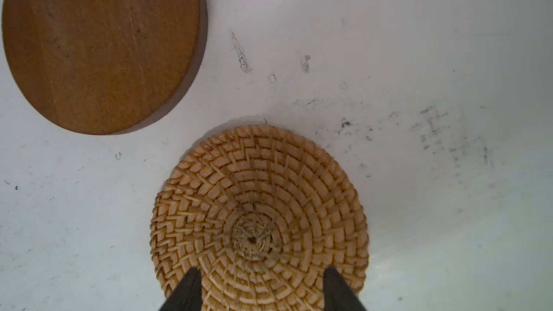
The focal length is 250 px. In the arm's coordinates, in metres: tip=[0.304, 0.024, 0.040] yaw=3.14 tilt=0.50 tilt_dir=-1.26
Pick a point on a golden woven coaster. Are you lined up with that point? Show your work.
Golden woven coaster: at (260, 217)
Going straight down, the gripper lands at: (269, 249)
Offset right in the picture: about -0.004 m
Offset up in the picture: about 0.014 m
Picture right, in the arm's axes = (cos(yaw), sin(yaw)) = (cos(3.14), sin(3.14)) = (-1.000, 0.002)
Picture up, in the arm's axes = (-sin(yaw), cos(yaw)) = (-0.002, -1.000)
Move = offset right * picture right + offset up * picture up = -0.004 * (-1.000, 0.002) + 0.014 * (-0.002, -1.000) = (0.004, -0.014) m
New position = tip + move = (0.304, 0.024) + (0.004, -0.014) = (0.308, 0.010) m
Length of the move = sqrt(0.004^2 + (-0.014)^2) = 0.015 m
Lined up (within 0.02 m)? 0.015 < 0.02, so yes
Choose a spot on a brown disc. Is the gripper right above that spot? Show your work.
Brown disc: at (101, 3)
Going straight down, the gripper lands at: (269, 249)
Offset right in the picture: about -0.083 m
Offset up in the picture: about 0.116 m
Picture right, in the arm's axes = (cos(yaw), sin(yaw)) = (cos(3.14), sin(3.14)) = (-1.000, 0.002)
Picture up, in the arm's axes = (-sin(yaw), cos(yaw)) = (-0.002, -1.000)
Move = offset right * picture right + offset up * picture up = -0.083 * (-1.000, 0.002) + 0.116 * (-0.002, -1.000) = (0.083, -0.116) m
New position = tip + move = (0.304, 0.024) + (0.083, -0.116) = (0.387, -0.092) m
Length of the move = sqrt(0.083^2 + (-0.116)^2) = 0.143 m
Lined up (within 0.02 m)? 0.143 >= 0.02, so no
